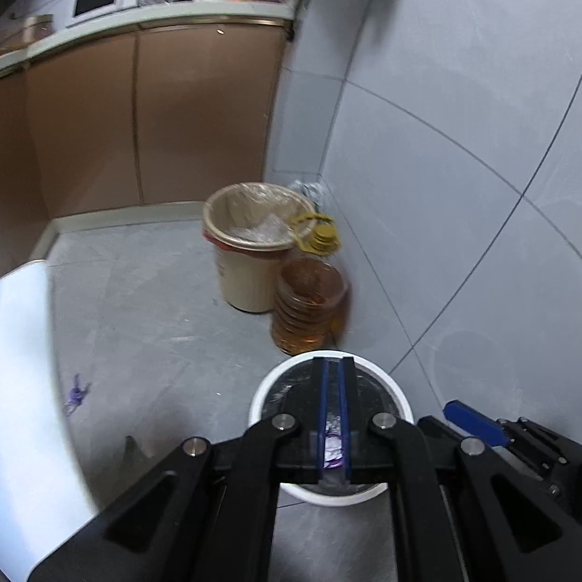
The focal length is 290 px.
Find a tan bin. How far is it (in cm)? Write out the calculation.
Location: (247, 218)
Edges: (222, 294), (269, 183)
Apparent size = sqrt((269 - 222)**2 + (294 - 183)**2) = 121 px
True size ~ 32.7 cm
Distance = focal length * true size / apparent size = 290 * 32.7 / 121 = 78.4 cm
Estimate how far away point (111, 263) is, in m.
0.757
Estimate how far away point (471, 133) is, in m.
0.296
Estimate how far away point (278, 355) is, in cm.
72.2
